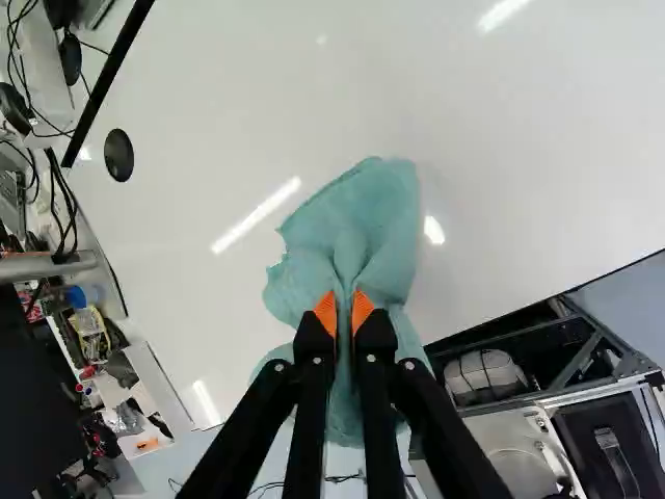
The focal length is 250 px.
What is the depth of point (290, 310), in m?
0.19
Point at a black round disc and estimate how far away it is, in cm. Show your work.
Position in the image: (118, 151)
Opposite edges: (118, 129), (118, 181)
Apparent size = 181 - 129 = 52 px
True size ≈ 8.6 cm
Distance = focal length · true size / apparent size = 250 · 8.6 / 52 = 41.3 cm
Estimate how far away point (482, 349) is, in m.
0.64
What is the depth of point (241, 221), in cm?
34.1
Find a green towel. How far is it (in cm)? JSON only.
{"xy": [351, 238], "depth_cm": 19.7}
